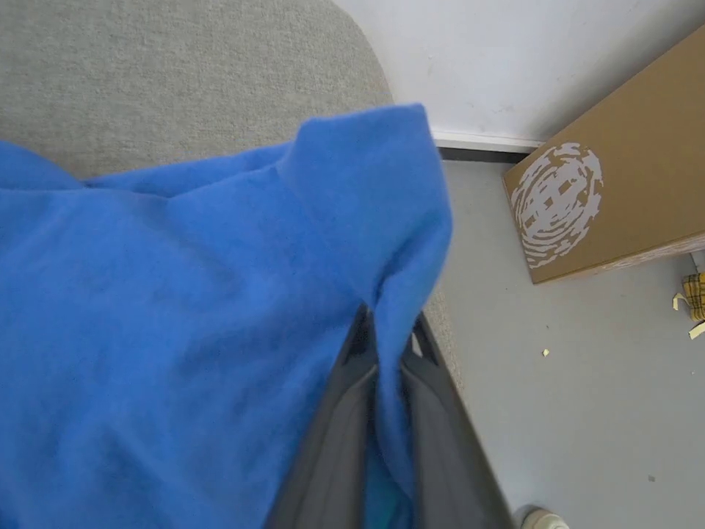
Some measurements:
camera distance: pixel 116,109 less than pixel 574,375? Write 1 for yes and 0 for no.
1
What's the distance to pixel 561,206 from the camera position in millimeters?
645
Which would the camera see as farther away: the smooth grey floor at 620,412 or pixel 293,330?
smooth grey floor at 620,412
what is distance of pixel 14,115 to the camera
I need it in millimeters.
169
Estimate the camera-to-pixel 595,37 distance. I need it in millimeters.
455
